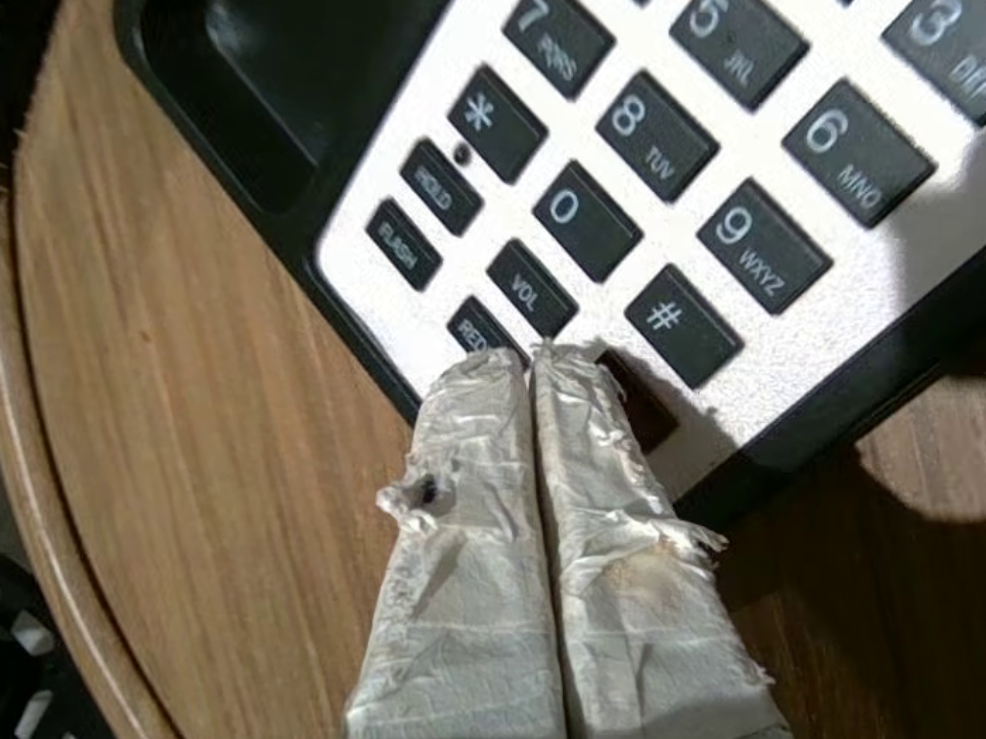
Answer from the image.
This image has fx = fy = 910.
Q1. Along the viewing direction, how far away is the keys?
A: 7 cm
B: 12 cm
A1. B

